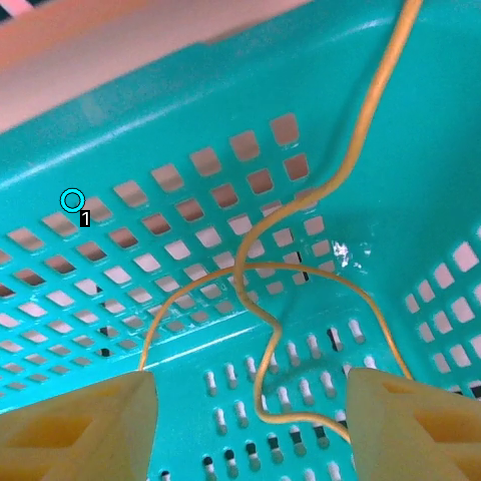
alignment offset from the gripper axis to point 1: 44 mm left, 38 mm up.
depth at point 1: 98 mm.
